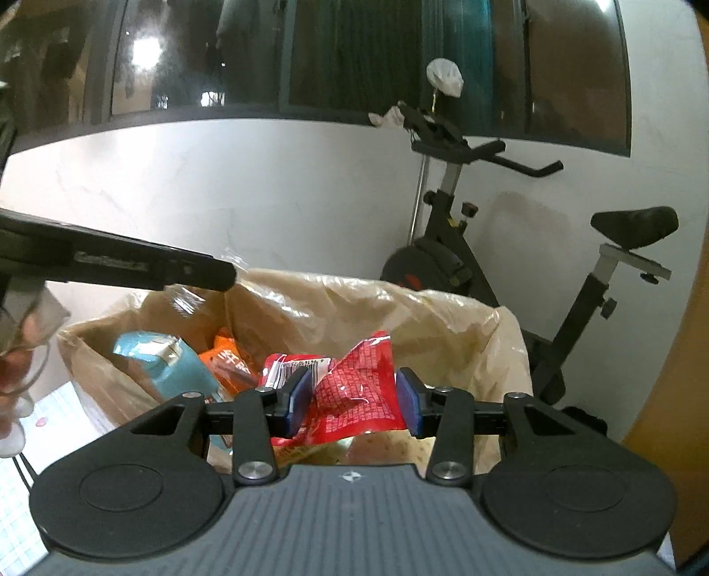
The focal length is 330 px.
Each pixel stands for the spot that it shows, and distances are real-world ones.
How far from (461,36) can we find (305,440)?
6.114ft

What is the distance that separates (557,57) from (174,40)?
4.673 ft

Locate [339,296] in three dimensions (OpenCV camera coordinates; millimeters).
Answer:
(-12, -2, 282)

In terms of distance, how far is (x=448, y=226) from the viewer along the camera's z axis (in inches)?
40.84

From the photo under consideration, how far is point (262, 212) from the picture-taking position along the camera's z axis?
110.4 cm

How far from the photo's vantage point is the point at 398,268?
127.6 cm

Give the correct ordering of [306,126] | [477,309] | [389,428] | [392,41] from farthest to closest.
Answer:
[392,41] > [306,126] > [477,309] > [389,428]

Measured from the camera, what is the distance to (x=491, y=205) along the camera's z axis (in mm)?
1165

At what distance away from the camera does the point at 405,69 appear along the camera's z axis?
1312 millimetres

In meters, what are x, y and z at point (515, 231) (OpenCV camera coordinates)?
(0.586, -0.245, 1.093)

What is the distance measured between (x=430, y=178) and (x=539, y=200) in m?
0.557

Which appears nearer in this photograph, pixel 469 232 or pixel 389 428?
pixel 389 428

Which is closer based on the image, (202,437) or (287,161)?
(202,437)

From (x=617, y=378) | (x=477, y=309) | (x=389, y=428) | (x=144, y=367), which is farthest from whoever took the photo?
(x=617, y=378)

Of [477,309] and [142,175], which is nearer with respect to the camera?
[477,309]

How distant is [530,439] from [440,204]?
1065mm

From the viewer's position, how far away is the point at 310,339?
0.294 m

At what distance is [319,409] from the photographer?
0.433 feet

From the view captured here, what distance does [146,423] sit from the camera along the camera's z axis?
69 millimetres

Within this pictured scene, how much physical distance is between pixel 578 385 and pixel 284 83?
1.549m

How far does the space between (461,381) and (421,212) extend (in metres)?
1.291

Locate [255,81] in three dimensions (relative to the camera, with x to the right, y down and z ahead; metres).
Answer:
(-0.378, -0.826, 1.033)

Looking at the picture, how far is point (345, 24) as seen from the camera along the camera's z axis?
3.603 feet
